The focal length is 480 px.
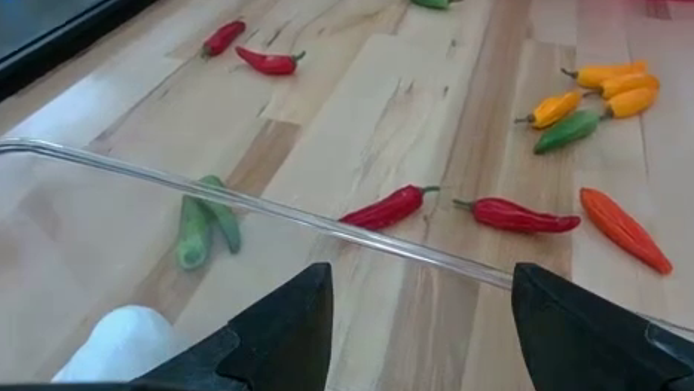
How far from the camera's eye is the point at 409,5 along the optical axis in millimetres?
472

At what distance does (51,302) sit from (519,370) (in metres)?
0.219

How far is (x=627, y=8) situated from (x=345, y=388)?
461 millimetres

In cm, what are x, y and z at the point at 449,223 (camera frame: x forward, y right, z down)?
(26.1, 5.7, 1.6)

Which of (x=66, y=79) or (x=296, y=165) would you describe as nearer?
(x=296, y=165)

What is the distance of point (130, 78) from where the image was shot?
388mm

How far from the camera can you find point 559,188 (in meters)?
0.278

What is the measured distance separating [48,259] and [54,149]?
3.89 inches

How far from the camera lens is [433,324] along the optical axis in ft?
0.713

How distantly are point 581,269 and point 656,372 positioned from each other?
19.5 cm

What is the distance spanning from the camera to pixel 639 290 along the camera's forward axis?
0.223 metres

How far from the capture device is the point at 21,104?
14.42 inches

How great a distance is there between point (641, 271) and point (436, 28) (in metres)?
0.283

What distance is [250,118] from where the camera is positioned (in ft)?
1.121

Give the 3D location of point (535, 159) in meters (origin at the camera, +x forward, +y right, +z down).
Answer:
(0.297, 0.119, -0.023)

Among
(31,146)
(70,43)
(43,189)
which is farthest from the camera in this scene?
(70,43)

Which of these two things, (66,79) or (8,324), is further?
(66,79)

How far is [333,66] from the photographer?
390 millimetres

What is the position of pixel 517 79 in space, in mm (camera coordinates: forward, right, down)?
(367, 133, -90)

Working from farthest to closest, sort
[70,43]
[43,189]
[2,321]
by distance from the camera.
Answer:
[70,43], [43,189], [2,321]

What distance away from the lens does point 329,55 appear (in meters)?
0.404

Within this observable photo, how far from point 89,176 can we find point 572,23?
41.6 cm

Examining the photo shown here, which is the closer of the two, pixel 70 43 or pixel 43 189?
pixel 43 189
